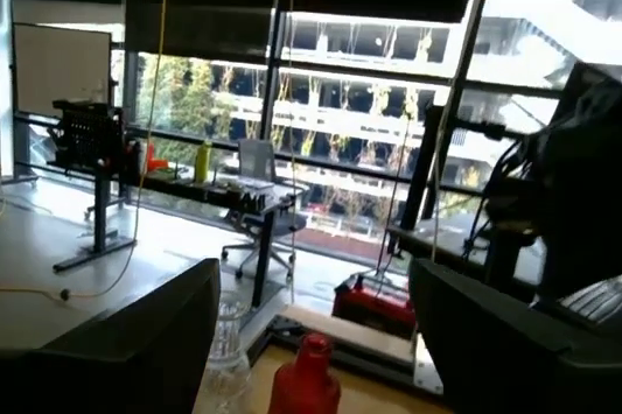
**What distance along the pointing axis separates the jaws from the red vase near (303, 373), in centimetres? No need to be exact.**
about 15 cm

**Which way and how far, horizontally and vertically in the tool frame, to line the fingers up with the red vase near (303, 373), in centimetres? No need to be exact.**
1 cm right, 18 cm down

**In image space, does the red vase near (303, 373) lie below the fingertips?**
yes

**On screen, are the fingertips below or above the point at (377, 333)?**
above

